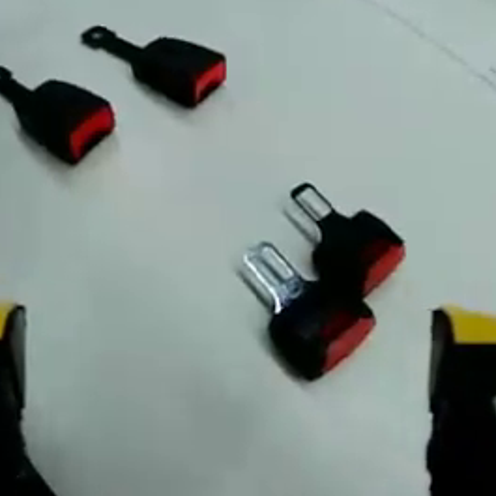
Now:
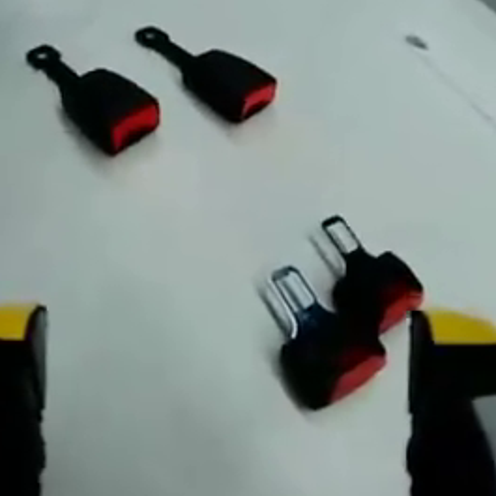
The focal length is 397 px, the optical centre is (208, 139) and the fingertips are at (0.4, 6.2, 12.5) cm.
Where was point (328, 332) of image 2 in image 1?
[312, 302]
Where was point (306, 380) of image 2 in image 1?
[298, 353]
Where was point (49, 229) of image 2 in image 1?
[25, 248]
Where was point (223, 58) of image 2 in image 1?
[170, 45]
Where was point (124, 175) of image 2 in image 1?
[88, 180]
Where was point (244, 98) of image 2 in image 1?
[195, 81]
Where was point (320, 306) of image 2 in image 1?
[300, 276]
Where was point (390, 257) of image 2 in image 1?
[365, 216]
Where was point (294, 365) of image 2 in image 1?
[284, 340]
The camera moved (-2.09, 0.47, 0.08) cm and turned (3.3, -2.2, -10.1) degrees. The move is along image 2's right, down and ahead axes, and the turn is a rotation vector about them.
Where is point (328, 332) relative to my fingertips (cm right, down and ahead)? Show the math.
In image 1: (312, 302)
Lens distortion: too large to triangulate
Depth by eye: about 19.4 cm
Right of the camera: about 6.6 cm
Down from the camera: about 10.7 cm
Offset = (right, down, depth) - fingertips = (6.6, 10.7, 19.4) - (0.4, 6.2, 12.5) = (6.2, 4.5, 6.9) cm
Is that point where the fingertips would close? no
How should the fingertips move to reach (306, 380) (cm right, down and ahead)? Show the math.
In image 1: (298, 353)
Lens distortion: too large to triangulate
Depth by eye: about 17.8 cm
Right of the camera: about 5.2 cm
Down from the camera: about 12.8 cm
Offset = (right, down, depth) - fingertips = (5.2, 12.8, 17.8) - (0.4, 6.2, 12.5) = (4.8, 6.6, 5.3) cm
Is that point where the fingertips would close? no
